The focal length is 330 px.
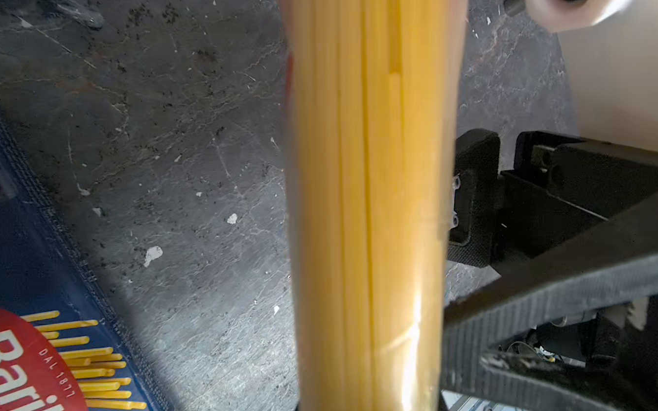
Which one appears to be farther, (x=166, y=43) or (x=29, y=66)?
(x=166, y=43)

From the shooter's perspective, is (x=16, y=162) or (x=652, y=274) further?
(x=16, y=162)

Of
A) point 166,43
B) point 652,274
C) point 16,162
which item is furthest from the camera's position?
point 166,43

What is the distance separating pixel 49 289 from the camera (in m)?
0.18

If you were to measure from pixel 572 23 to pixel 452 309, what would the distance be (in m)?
0.09

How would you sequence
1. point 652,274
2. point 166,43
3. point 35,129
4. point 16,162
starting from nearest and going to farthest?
point 652,274
point 16,162
point 35,129
point 166,43

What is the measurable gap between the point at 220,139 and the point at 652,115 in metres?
0.24

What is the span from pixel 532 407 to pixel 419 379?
0.05 m

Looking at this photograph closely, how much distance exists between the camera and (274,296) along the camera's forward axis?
0.854 ft

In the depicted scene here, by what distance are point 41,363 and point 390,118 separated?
20.5cm

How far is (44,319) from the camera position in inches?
7.02

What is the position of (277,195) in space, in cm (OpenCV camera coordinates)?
(-3.8, -0.8, 26.7)

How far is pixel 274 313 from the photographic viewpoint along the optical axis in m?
0.26

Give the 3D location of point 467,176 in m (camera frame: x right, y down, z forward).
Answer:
(0.067, -0.013, 0.151)

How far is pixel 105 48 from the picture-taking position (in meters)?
0.23

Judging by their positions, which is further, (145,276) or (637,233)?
(145,276)

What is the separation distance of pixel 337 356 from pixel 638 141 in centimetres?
12.1

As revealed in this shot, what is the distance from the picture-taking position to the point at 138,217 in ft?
0.75

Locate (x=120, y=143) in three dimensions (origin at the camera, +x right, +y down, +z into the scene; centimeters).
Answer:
(-12.9, -3.7, 22.6)

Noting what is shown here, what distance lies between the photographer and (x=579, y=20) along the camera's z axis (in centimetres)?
8.7

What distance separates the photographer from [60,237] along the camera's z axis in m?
0.19

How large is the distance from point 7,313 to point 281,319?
0.15 m

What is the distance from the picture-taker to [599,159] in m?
0.10
